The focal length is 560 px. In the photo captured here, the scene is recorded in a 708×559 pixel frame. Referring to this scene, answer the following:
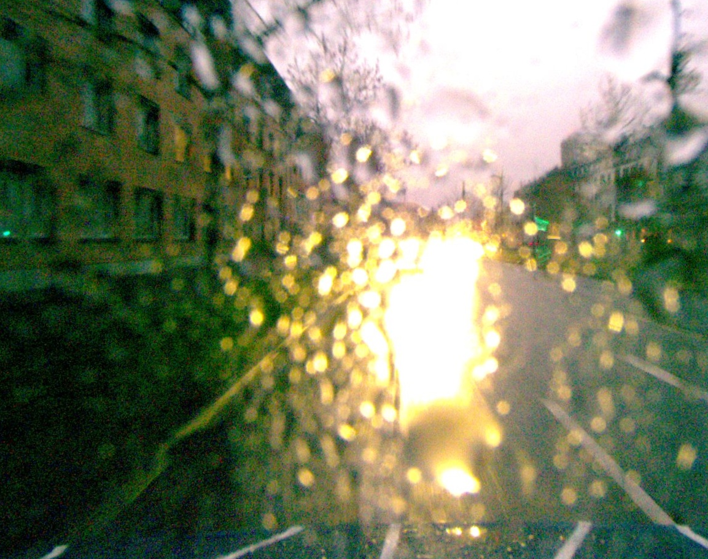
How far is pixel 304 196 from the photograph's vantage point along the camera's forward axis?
59.0 m

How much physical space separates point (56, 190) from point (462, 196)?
2371 inches

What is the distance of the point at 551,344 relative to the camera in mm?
8771

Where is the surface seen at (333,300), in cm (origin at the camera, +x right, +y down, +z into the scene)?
(-49, 51, 1456)

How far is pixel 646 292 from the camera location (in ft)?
51.5

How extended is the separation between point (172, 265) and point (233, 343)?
17.4m

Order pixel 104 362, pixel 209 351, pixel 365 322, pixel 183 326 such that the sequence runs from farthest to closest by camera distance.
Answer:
pixel 365 322, pixel 183 326, pixel 209 351, pixel 104 362

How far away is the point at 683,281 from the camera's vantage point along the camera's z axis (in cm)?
1526

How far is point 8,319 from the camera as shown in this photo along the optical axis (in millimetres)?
10840

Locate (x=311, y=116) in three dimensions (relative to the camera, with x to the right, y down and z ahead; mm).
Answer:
(-1635, -6514, 22101)

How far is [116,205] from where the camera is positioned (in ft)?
66.4

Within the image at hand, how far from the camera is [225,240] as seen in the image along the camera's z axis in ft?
105

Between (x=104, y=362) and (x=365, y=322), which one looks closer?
(x=104, y=362)

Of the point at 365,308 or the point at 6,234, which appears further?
the point at 6,234

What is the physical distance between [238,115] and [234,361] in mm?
29895

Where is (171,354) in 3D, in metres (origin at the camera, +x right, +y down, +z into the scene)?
(-2.36, 0.96, 7.62)

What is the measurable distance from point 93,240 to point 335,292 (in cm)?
874

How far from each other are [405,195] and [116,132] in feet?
63.9

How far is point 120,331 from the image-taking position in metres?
9.30

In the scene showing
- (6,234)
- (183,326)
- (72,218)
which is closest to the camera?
(183,326)

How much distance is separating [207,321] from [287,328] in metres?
1.34

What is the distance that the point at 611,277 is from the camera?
19536mm

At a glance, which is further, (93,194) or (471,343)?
(93,194)
